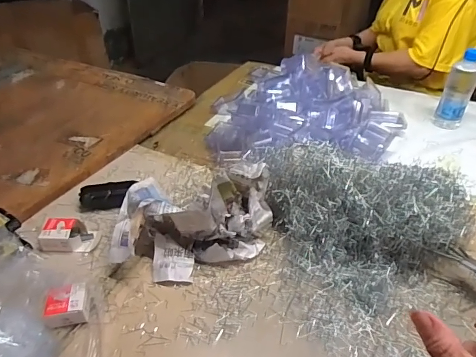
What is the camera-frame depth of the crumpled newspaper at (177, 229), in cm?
63.9
